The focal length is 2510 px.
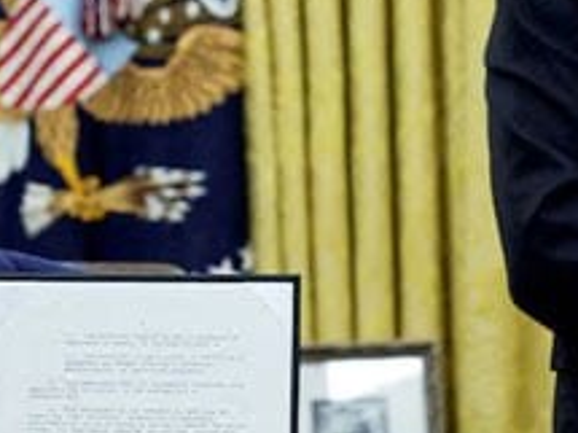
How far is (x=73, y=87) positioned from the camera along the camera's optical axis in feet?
16.2

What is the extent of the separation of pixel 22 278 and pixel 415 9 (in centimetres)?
293

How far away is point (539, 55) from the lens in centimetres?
296

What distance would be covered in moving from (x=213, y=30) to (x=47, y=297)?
116 inches

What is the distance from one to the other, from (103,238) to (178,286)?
2966 mm

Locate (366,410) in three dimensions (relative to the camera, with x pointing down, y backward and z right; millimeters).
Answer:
(358, -4659, 144)

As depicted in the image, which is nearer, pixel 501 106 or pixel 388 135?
pixel 501 106

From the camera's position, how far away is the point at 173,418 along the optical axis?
2048 millimetres

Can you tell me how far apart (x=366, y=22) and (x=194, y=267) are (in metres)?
0.59

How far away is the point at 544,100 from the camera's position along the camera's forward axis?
2.92 metres

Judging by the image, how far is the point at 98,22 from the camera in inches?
193

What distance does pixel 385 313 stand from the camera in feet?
16.2

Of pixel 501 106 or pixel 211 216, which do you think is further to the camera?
pixel 211 216

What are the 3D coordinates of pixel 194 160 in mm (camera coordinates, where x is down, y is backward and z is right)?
(-112, -4964, -186)

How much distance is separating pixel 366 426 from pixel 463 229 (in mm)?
505

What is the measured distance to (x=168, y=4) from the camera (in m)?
4.96

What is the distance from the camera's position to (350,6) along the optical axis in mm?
4965

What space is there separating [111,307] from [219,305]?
9 cm

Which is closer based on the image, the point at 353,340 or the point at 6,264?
the point at 6,264

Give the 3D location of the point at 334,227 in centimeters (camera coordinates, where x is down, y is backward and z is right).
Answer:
(2, -494, 9)

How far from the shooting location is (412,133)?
4.94 meters
